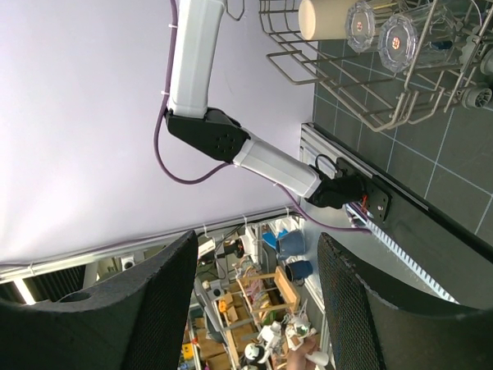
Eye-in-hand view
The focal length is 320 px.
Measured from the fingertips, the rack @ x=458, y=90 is 38.4 centimeters away.
